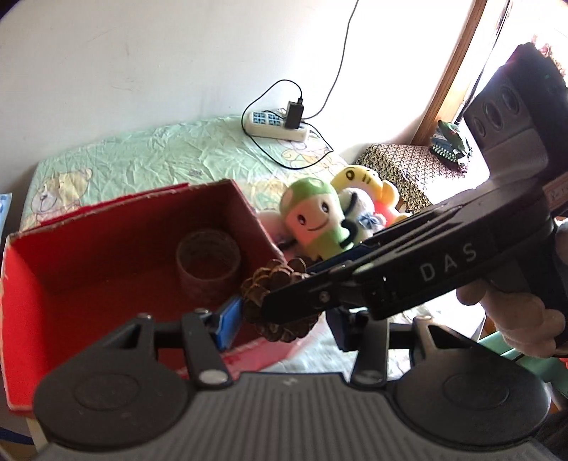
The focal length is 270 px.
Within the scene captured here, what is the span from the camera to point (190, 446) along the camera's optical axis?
0.114 feet

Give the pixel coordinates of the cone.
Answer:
(258, 290)

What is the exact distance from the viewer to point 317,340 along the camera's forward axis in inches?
12.63

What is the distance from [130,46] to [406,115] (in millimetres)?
1172

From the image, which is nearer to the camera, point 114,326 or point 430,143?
point 114,326

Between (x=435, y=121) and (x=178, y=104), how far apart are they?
125.3cm

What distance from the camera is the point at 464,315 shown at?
1.321 feet

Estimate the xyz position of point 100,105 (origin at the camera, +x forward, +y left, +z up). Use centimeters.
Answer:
(43.5, 44.1, 29.8)

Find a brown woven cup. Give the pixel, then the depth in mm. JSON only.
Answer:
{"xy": [208, 264], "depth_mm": 354}

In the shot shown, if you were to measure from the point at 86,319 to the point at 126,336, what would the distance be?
0.277 metres

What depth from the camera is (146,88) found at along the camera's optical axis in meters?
0.483

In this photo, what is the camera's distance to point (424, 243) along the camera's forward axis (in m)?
0.078

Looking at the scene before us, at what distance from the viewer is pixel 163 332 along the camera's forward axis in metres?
0.086

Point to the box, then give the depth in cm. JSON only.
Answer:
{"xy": [106, 255], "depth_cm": 26.2}

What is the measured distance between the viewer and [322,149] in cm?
66.4

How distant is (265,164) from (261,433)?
55.5 centimetres

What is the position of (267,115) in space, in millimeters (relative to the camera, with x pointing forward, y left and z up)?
(657, 66, 321)

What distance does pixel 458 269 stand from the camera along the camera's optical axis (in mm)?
72

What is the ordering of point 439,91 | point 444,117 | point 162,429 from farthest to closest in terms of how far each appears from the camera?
1. point 444,117
2. point 439,91
3. point 162,429

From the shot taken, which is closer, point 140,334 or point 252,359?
point 140,334
